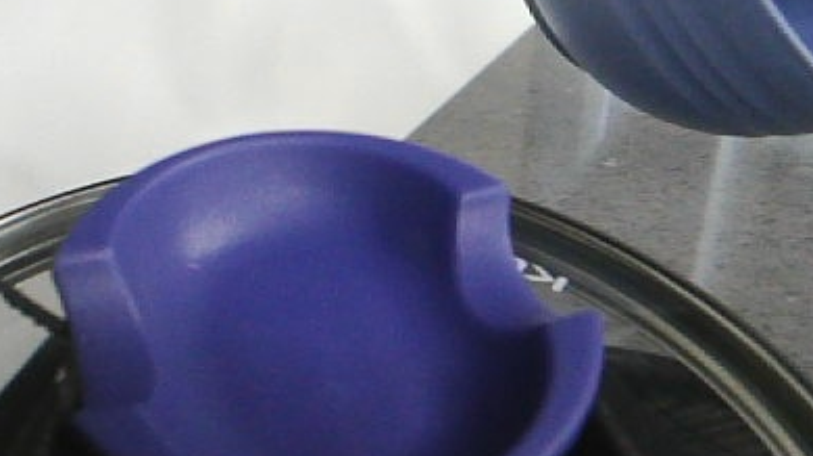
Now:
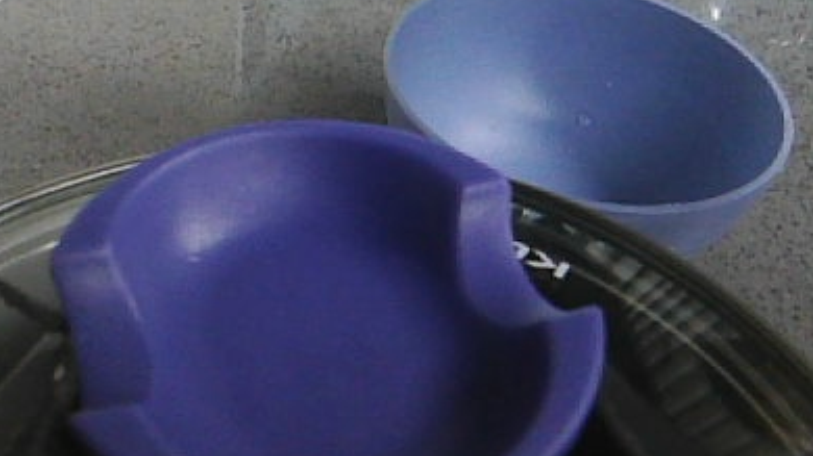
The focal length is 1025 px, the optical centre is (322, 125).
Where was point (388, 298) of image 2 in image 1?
moved
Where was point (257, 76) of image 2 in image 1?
hidden
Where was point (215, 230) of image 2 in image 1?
moved
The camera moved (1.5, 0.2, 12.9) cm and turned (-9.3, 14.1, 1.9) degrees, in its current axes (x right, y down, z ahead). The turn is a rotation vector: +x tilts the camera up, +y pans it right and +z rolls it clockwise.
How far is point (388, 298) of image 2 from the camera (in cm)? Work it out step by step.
In image 1: it moved, so can't triangulate
Depth by eye ≈ 11.5 cm
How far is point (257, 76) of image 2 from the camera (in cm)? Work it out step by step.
In image 1: hidden, so can't triangulate
Depth by eye ≈ 48.2 cm
